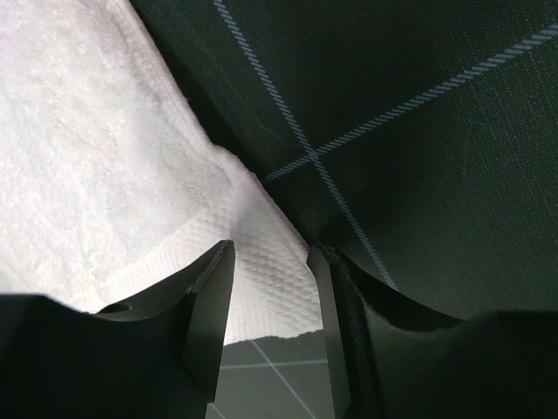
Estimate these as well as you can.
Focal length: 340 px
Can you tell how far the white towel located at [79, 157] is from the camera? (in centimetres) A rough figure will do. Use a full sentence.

In this image, the depth of the white towel located at [79, 157] is roughly 18 centimetres.

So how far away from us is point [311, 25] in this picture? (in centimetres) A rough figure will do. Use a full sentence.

The estimated depth of point [311, 25] from the camera is 11 centimetres.

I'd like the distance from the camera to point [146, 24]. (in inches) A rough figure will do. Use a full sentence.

In camera coordinates, point [146, 24] has a depth of 5 inches.

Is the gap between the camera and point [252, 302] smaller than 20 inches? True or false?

True

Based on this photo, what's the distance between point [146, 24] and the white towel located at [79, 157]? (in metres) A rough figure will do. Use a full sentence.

The distance separating point [146, 24] and the white towel located at [79, 157] is roughly 0.09 metres.

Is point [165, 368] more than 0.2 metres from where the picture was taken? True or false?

False

